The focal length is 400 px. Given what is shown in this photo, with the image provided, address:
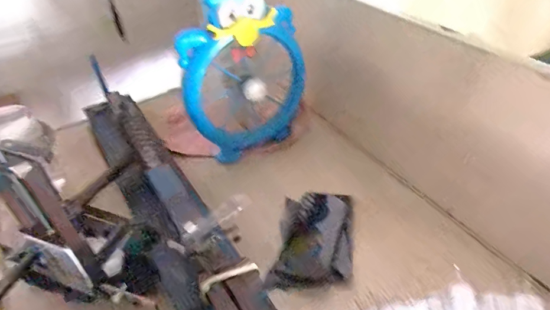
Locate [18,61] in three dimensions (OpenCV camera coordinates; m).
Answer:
(-0.726, -0.263, 1.118)

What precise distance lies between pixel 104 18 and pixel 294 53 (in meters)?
0.65

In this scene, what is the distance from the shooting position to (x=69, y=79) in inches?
49.41

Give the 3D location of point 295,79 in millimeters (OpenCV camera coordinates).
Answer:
(39, -143, 748)

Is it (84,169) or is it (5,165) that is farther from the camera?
(84,169)

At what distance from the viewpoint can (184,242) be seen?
1.367 ft

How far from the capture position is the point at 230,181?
0.75m

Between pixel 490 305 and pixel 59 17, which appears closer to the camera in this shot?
pixel 490 305

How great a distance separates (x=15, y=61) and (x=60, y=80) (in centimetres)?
15.1

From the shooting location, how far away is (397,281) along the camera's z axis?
58.0 cm

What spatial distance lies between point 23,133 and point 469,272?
69.8cm

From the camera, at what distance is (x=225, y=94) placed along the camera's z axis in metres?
0.73

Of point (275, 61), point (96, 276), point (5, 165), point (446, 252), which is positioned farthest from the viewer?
point (275, 61)

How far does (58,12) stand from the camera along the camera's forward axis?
1.06 m

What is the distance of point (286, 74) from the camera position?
0.74 metres

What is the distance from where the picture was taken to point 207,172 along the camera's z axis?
0.76 meters

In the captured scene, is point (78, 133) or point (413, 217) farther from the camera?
point (78, 133)

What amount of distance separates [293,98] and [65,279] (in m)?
0.48

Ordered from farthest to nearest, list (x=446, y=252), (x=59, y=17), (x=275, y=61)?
(x=59, y=17) > (x=275, y=61) > (x=446, y=252)

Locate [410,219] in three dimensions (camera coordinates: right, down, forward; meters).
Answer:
(0.212, 0.100, 0.620)

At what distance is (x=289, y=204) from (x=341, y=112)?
0.20 metres

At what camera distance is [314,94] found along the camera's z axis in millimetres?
746

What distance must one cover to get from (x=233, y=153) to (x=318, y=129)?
168 mm
